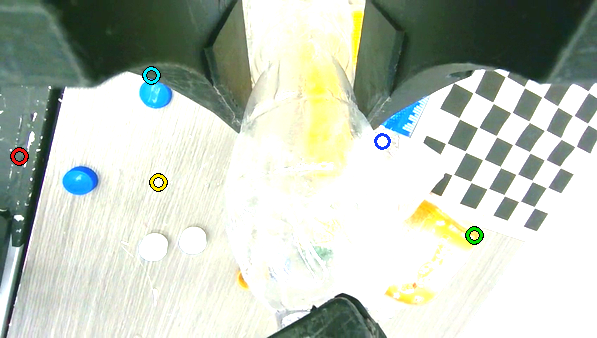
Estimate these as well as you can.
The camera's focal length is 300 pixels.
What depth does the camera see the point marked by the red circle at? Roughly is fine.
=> roughly 0.31m
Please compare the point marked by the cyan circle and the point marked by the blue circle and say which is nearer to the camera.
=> the point marked by the cyan circle
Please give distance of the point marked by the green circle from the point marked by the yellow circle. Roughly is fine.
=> roughly 0.40m
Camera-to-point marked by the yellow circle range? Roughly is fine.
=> roughly 0.35m
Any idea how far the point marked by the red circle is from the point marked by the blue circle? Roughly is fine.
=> roughly 0.39m
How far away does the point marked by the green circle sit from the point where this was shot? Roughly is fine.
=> roughly 0.39m
